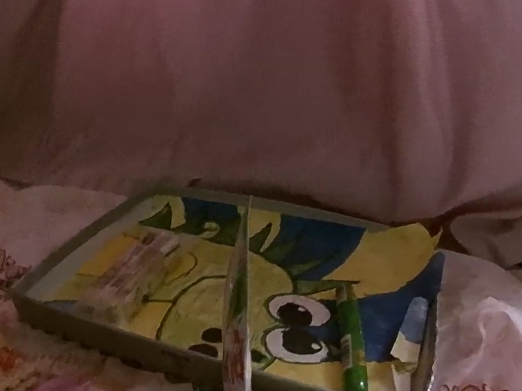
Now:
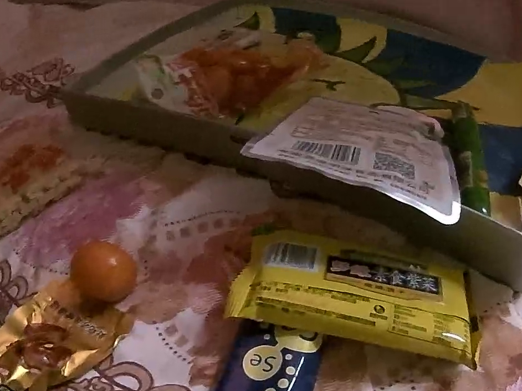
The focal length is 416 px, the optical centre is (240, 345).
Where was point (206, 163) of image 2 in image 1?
[139, 368]
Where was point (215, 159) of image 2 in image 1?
[147, 365]
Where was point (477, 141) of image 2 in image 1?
[356, 321]
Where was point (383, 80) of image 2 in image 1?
[277, 268]
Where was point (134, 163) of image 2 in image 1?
[79, 366]
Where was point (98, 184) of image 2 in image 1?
[52, 385]
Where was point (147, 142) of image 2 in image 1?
[88, 346]
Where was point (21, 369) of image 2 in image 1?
out of view
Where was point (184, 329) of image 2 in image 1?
out of view
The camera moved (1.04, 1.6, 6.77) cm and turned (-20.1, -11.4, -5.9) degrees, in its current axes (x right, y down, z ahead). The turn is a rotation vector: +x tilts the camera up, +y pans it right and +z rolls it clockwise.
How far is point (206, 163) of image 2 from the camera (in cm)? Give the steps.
Same point in image 1: (139, 368)
Lens distortion: too large to triangulate
Depth ≈ 24.1 cm
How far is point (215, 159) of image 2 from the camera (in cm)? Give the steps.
Same point in image 1: (147, 365)
Lens distortion: too large to triangulate
Depth ≈ 23.6 cm
